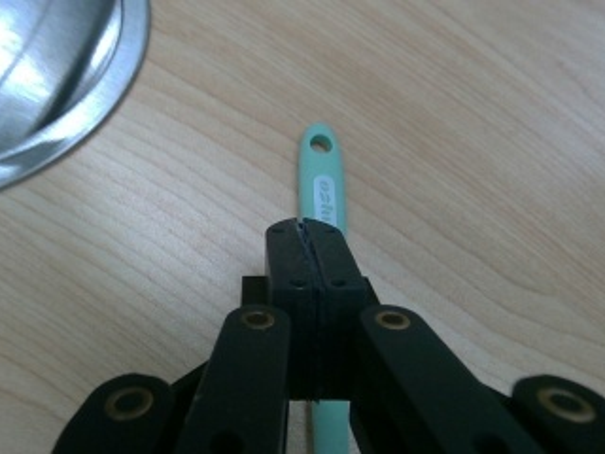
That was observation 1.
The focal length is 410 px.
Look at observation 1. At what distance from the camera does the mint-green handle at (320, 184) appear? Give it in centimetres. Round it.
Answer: 14 centimetres
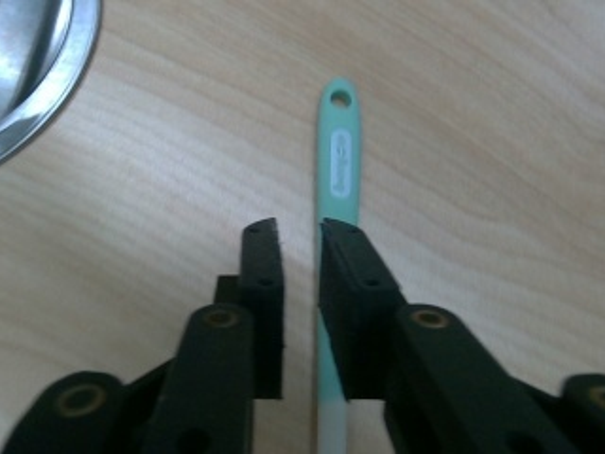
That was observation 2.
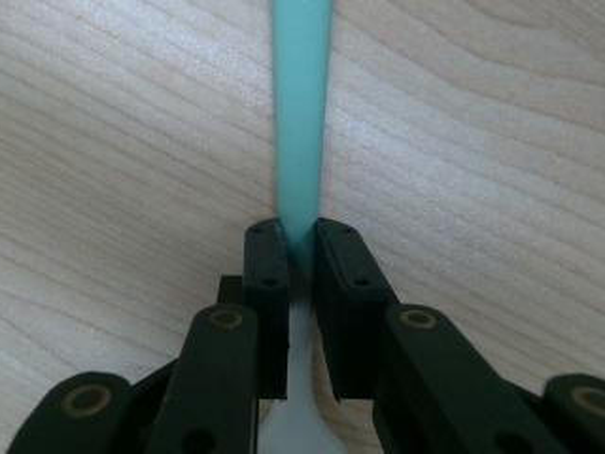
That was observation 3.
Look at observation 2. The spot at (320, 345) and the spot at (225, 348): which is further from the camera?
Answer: The spot at (320, 345)
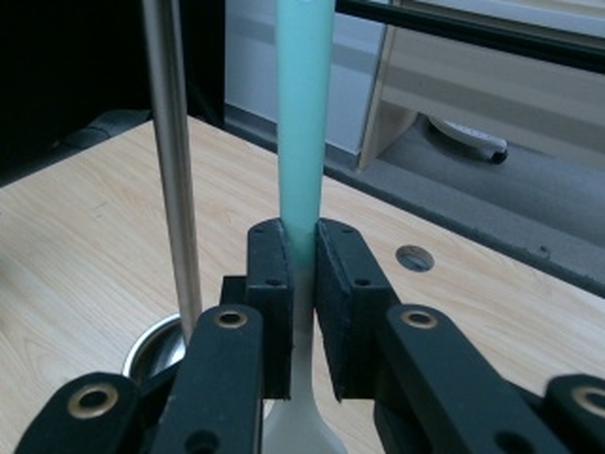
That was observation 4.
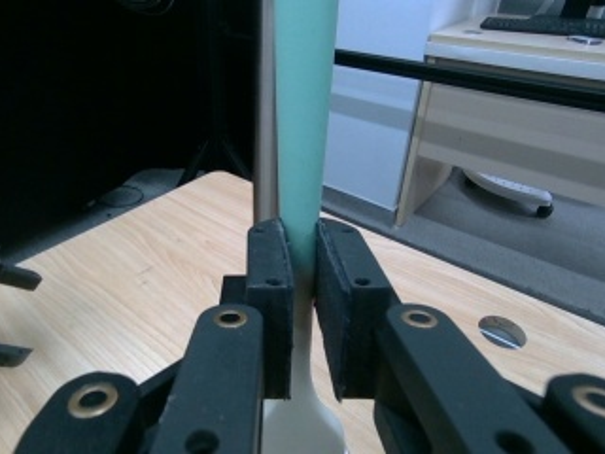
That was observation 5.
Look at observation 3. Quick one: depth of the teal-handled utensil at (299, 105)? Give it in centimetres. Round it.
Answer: 8 centimetres
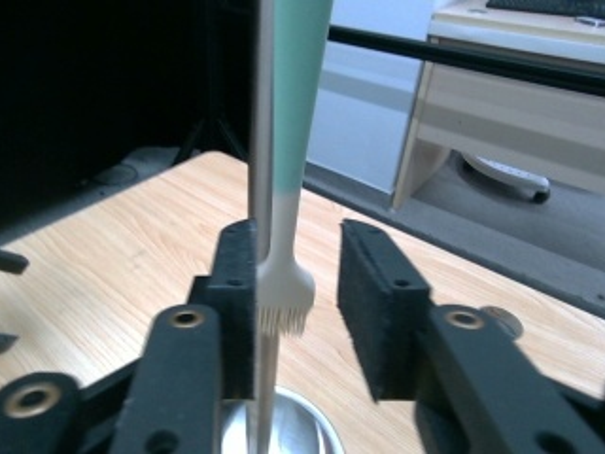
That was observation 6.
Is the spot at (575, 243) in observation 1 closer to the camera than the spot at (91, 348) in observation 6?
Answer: Yes
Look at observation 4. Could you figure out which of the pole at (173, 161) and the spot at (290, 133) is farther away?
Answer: The pole at (173, 161)
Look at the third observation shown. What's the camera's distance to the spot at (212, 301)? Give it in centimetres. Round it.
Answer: 11 centimetres
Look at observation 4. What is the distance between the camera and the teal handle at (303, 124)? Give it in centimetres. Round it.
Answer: 9 centimetres
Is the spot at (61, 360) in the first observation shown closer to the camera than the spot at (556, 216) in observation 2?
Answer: Yes
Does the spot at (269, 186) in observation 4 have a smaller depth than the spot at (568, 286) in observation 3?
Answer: No
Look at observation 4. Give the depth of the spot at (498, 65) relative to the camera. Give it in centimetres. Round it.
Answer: 139 centimetres
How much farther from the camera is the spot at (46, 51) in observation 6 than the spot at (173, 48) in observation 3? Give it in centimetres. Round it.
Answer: 119 centimetres
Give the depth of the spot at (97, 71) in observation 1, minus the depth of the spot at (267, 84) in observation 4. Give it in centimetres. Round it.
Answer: -171 centimetres
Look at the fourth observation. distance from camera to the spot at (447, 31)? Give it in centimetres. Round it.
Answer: 109 centimetres
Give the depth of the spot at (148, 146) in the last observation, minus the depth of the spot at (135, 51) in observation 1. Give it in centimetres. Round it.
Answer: 171 centimetres
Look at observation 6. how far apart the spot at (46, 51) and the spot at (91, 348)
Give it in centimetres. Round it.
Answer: 131 centimetres
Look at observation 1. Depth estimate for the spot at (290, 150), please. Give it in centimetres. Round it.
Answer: 14 centimetres
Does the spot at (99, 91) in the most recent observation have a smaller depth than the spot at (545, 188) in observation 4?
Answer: Yes
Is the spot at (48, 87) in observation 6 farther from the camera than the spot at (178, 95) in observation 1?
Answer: Yes
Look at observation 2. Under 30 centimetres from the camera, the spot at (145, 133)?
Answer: Yes
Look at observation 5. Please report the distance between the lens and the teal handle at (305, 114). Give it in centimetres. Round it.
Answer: 8 centimetres
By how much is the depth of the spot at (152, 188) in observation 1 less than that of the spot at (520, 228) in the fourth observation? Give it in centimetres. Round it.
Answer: 151 centimetres
